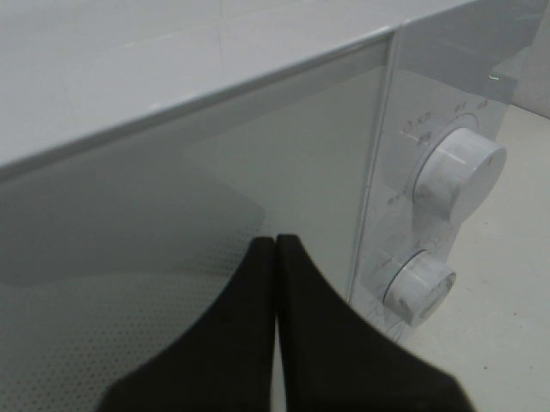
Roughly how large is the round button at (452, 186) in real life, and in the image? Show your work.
True size ≈ 4.3 cm
Endpoints: (437, 214), (481, 136)
Apparent size = √((481 - 437)² + (214 - 136)²) = 90 px
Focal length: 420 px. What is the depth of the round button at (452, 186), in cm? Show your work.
Depth = focal length · true size / apparent size = 420 · 4.3 / 90 = 20.1 cm
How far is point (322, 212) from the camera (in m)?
0.161
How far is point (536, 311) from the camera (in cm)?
44.0
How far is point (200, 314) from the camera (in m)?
0.134
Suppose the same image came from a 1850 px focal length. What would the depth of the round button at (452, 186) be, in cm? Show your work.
Depth = focal length · true size / apparent size = 1850 · 4.3 / 90 = 88.4 cm
